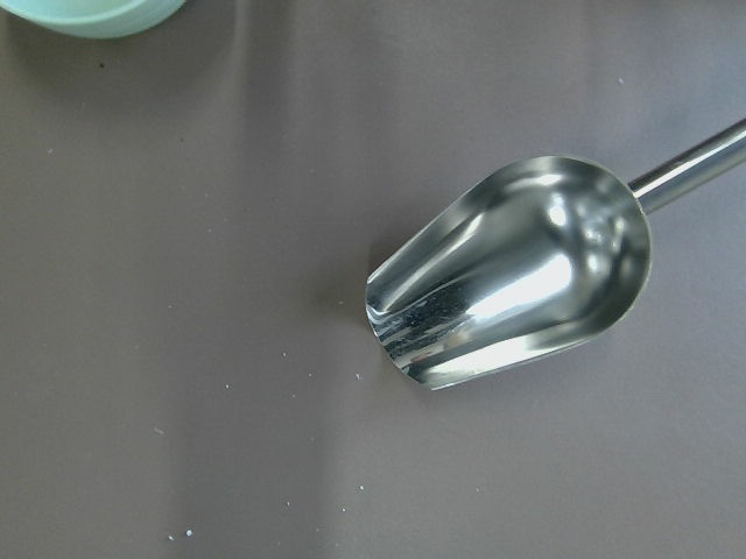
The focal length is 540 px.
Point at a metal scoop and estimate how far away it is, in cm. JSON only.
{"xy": [534, 261], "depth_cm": 28.5}
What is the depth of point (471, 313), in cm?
29.0
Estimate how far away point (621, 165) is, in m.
0.31
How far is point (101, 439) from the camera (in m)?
0.31
